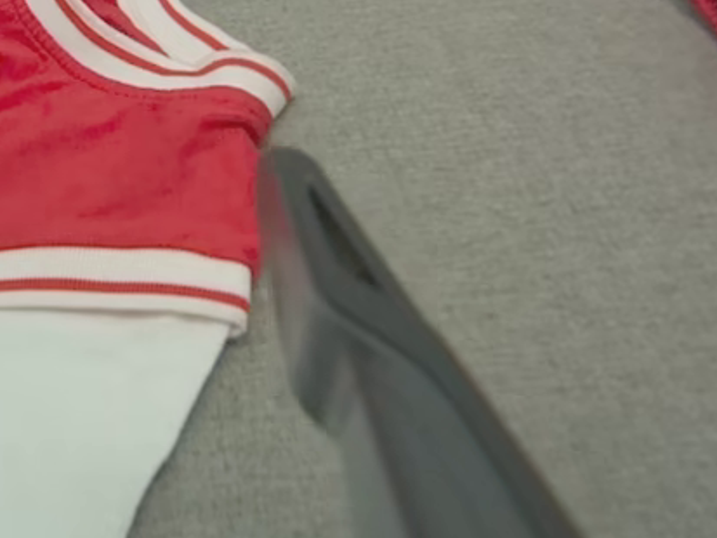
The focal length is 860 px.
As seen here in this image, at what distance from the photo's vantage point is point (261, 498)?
0.574 ft

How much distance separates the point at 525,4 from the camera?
0.292 meters

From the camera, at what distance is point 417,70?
0.874 ft

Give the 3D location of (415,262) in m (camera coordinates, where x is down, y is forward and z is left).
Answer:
(-0.002, 0.215, -0.012)

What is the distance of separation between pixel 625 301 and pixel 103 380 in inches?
4.55

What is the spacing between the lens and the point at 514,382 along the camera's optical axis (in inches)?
7.72

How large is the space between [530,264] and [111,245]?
97 mm

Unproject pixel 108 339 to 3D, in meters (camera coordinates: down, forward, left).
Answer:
(0.017, 0.189, 0.055)

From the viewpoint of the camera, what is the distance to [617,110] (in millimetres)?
255

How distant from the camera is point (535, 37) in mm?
279

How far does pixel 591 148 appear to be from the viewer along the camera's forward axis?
24.4 centimetres

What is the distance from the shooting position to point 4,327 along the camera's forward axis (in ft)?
0.620

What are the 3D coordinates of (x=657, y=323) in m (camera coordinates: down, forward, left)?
(0.010, 0.208, -0.060)

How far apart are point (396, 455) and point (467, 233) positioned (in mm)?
149

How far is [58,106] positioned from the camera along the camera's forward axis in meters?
0.237

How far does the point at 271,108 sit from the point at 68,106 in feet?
0.198

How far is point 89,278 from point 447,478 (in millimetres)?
139

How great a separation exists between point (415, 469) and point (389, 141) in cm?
17.6
